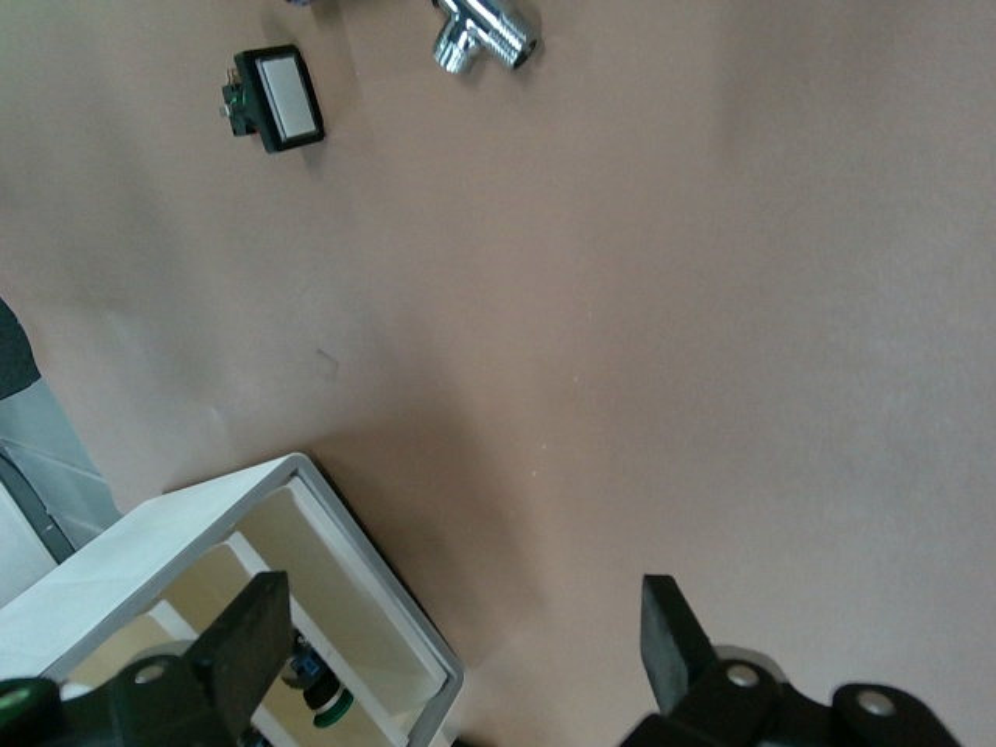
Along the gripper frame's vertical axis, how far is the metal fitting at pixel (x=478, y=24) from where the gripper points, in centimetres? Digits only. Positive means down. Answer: -20.6
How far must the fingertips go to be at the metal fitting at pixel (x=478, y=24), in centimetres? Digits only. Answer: 23.3
